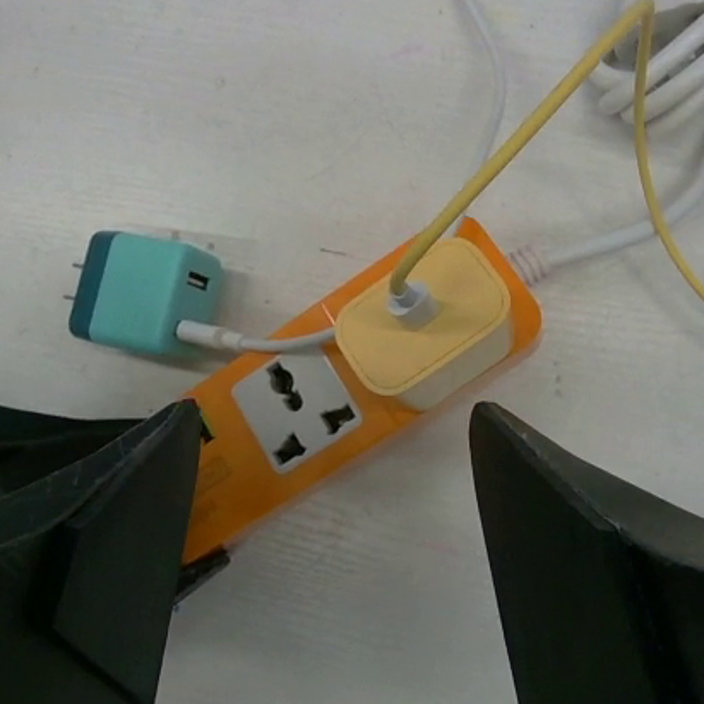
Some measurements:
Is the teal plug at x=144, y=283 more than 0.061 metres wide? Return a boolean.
false
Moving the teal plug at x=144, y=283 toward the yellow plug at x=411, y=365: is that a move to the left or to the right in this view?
right
